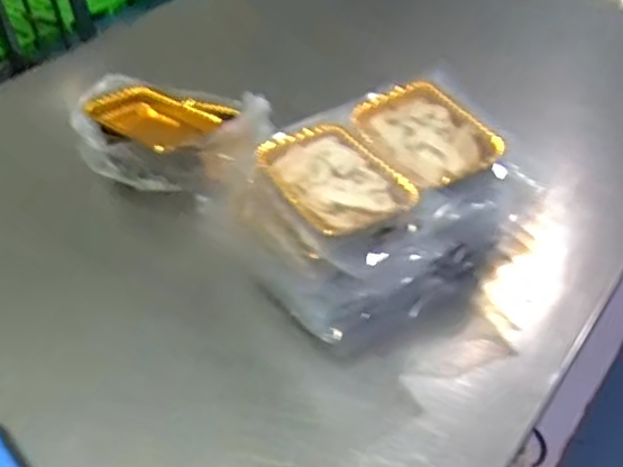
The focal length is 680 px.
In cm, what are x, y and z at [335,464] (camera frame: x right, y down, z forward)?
(2.2, 21.8, 64.0)

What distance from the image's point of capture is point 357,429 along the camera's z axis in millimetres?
665

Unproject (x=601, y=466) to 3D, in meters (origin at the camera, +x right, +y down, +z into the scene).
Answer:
(0.763, 0.613, 1.779)

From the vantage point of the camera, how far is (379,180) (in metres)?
0.766

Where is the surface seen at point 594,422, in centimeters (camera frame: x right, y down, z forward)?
(72.5, 48.5, 173.4)

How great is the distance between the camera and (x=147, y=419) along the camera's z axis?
0.696 meters

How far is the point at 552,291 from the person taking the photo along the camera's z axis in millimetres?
813

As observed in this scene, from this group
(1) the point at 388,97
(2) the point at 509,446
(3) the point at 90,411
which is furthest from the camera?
(1) the point at 388,97

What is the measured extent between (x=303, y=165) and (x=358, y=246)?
147 millimetres

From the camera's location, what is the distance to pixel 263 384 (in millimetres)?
710

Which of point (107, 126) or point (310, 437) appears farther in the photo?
point (107, 126)

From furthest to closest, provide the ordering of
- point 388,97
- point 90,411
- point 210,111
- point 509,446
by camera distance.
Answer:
point 210,111, point 388,97, point 90,411, point 509,446

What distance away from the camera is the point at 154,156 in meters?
0.919

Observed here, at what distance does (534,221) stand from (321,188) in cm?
30.6

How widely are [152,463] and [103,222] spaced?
0.518 m

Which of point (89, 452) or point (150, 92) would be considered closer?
point (89, 452)

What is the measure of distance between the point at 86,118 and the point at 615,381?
1.426 metres

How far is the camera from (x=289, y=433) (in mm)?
665

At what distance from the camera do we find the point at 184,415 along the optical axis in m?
0.686

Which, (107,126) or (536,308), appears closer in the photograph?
(536,308)

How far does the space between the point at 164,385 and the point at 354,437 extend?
209mm

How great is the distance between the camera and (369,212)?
731mm

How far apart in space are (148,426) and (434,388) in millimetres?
295
